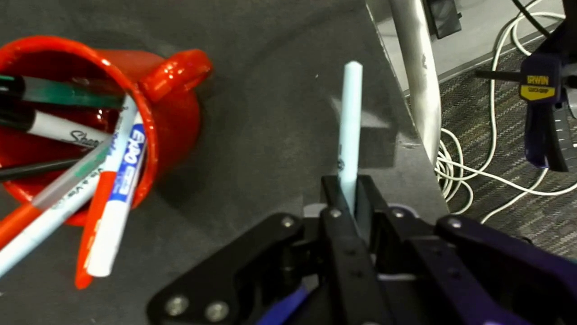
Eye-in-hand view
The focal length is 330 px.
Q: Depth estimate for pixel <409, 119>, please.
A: roughly 223 mm
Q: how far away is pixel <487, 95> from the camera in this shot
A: roughly 1038 mm
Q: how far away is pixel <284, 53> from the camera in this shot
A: roughly 220 mm
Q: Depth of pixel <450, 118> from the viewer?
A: roughly 1066 mm
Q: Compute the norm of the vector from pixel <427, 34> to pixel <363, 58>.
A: roughly 104 mm
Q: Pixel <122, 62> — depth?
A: roughly 159 mm
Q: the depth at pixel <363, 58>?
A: roughly 215 mm
